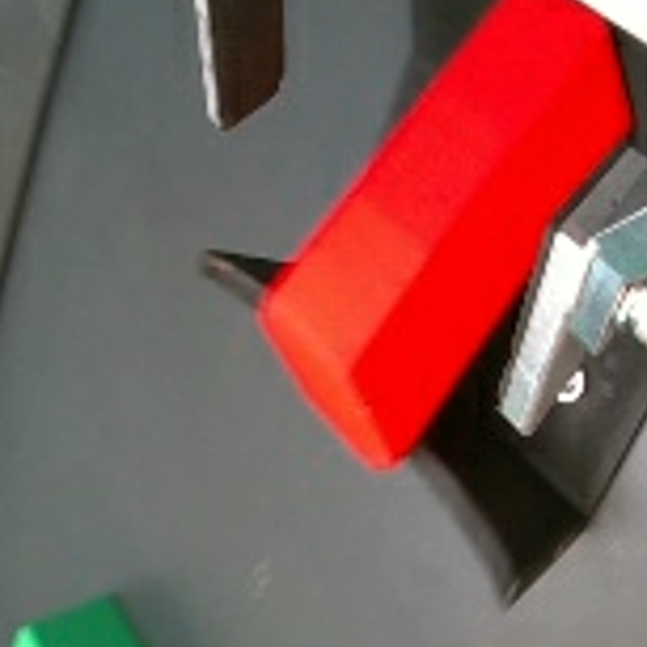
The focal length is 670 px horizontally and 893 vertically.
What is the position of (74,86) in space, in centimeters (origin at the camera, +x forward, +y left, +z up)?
(37.3, 13.9, 9.9)

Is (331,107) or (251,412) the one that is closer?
(331,107)

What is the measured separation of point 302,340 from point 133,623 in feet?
0.773

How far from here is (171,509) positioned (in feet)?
1.068

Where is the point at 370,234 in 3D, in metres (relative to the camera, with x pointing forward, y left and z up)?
(0.162, -0.011, 0.016)

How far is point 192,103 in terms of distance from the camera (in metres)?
0.320

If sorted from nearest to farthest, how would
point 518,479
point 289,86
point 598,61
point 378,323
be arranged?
point 378,323, point 598,61, point 518,479, point 289,86

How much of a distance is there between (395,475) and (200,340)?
0.111 meters

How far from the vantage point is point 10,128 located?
0.378 metres

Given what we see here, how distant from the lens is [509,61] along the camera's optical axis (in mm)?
175

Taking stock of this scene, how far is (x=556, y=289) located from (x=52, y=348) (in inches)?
13.12

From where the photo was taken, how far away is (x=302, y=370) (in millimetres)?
175

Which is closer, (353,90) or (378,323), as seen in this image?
(378,323)

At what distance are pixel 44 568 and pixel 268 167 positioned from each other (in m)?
0.233

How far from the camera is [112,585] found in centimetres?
35.1

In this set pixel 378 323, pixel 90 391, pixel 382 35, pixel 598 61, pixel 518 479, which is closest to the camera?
pixel 378 323

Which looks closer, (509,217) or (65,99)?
(509,217)

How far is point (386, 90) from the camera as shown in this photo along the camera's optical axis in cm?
26.0

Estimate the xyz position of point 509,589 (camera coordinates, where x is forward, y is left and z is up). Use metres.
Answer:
(0.154, -0.044, -0.047)

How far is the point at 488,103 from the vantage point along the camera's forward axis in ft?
0.560

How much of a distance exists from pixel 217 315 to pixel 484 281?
0.169 meters

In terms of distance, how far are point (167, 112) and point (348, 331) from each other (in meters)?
0.211

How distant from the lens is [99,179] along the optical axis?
0.359 metres
